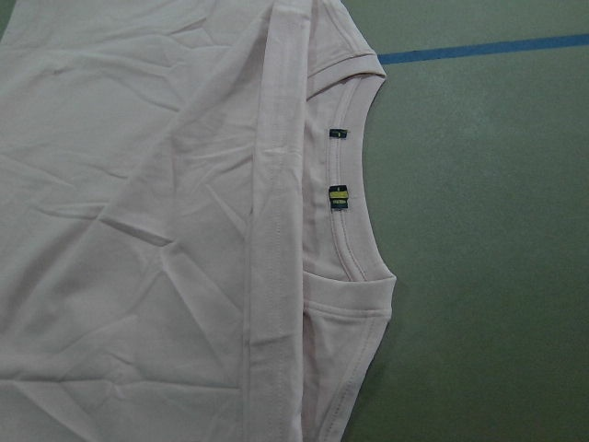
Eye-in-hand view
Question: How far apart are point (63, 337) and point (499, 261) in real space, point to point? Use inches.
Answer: approx 11 inches

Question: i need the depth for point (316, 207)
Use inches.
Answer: The camera is 11 inches from point (316, 207).

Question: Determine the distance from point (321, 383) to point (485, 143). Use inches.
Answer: 7 inches

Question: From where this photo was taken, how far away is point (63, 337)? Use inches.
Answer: The depth is 11 inches.

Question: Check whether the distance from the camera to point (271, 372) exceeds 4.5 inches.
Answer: Yes.

